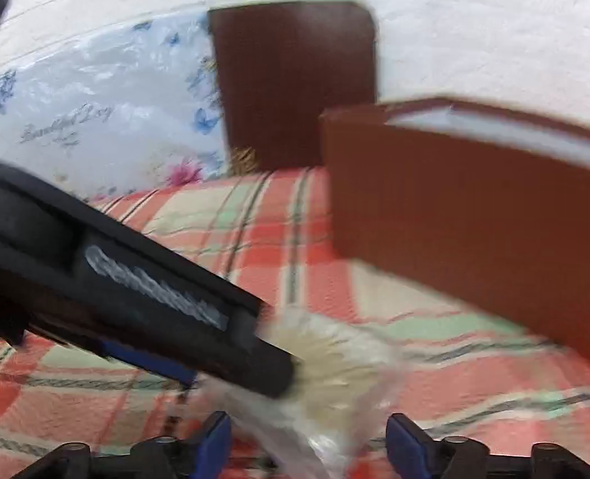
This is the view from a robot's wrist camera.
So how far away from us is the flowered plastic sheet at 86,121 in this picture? 52.1 centimetres
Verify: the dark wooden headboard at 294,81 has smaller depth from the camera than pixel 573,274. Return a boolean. False
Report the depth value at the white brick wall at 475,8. 47.3 centimetres
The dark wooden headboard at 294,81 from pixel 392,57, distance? 13.3 centimetres
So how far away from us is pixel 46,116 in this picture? 51.5 centimetres
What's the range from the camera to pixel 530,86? 50.9 centimetres
